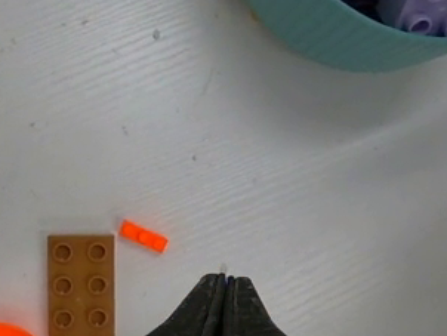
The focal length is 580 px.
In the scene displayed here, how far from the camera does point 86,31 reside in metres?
0.29

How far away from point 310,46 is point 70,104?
0.12 meters

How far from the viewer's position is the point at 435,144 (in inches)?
12.70

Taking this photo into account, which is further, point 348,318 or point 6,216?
point 348,318

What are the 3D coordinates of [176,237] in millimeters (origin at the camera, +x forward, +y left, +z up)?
(297, 24, -36)

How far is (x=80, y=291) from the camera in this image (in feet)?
0.92

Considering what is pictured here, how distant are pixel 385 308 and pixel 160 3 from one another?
202 millimetres

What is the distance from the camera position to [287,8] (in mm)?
246

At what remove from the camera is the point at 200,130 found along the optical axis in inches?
11.84

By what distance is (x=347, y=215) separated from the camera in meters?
0.31

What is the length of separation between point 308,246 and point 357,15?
0.14 m

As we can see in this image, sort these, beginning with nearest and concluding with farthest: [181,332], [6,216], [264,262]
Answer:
[181,332]
[6,216]
[264,262]

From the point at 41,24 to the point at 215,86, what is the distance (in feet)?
0.29

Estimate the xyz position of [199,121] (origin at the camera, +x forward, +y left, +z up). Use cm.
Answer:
(30.1, 1.2, 2.3)

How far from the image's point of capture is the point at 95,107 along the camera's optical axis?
29.3 centimetres

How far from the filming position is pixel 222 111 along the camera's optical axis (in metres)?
0.30

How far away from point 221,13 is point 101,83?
0.07 metres

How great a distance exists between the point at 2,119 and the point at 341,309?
200mm

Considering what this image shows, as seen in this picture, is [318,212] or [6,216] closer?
[6,216]

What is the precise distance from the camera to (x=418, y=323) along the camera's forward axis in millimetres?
318

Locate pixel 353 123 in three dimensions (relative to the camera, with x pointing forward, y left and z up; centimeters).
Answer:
(31.5, -7.0, 2.4)

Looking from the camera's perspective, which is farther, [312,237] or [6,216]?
[312,237]

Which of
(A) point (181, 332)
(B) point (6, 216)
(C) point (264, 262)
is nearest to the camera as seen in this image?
(A) point (181, 332)
